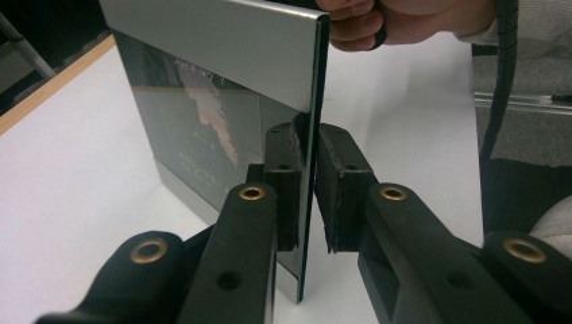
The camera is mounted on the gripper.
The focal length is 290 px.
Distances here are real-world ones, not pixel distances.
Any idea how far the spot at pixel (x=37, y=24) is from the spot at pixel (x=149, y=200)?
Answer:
1.875 m
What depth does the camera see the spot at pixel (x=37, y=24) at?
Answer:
1.508 m
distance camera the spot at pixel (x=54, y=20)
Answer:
1.600 m
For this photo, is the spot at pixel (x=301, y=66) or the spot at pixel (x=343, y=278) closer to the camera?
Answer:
the spot at pixel (x=301, y=66)
